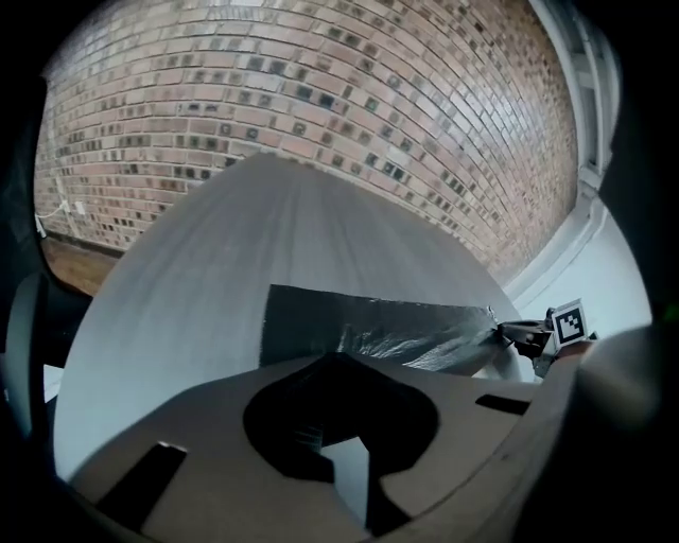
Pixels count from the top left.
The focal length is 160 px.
Tell me the distance from the viewpoint to the surface at (222, 278). In m, please.
approximately 0.154 meters
How far back from the lens is the surface at (265, 329)? In m, please.
approximately 0.138 meters
What depth would a depth sensor at the camera report for the surface at (484, 300)? In m, please.
approximately 0.371 meters
